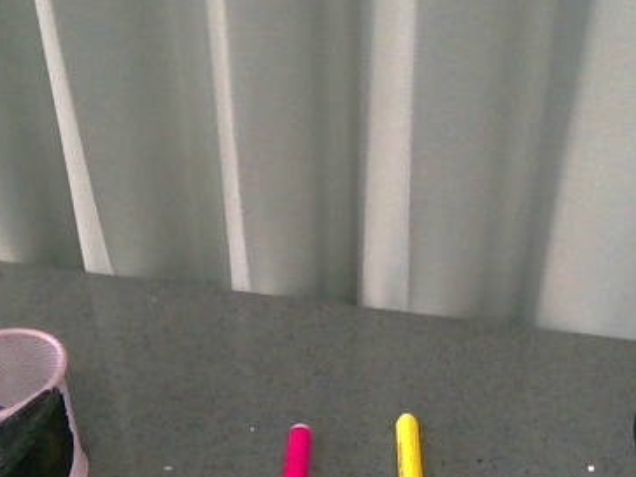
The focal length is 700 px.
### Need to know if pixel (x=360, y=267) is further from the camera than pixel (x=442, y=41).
yes

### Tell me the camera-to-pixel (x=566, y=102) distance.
It's 56.8 centimetres away.

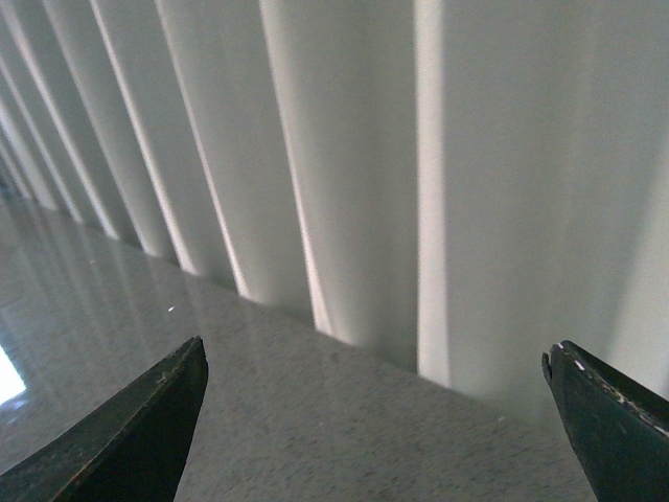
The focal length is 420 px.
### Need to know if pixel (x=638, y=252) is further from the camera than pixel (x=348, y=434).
no

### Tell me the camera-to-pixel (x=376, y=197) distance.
It's 41.0 centimetres away.

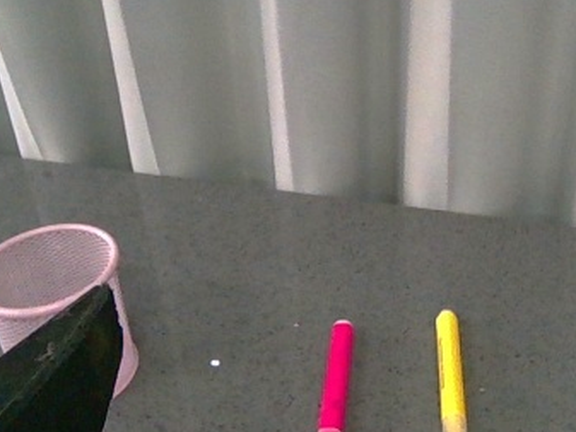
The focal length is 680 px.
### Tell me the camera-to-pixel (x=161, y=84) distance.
It's 67.9 centimetres away.

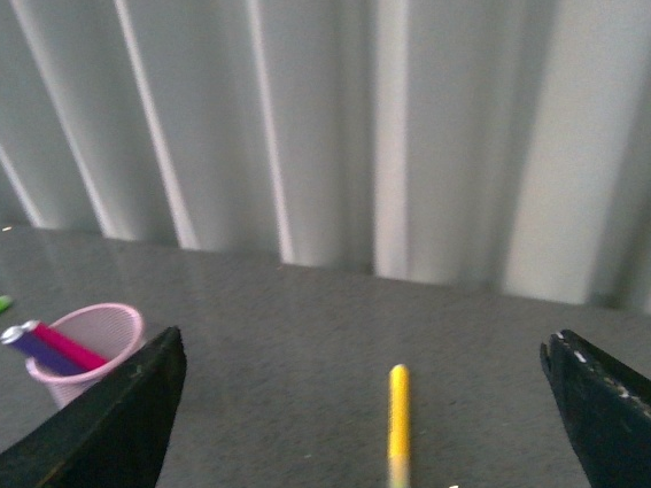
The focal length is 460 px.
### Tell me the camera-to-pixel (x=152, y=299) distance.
It's 58.9 centimetres away.

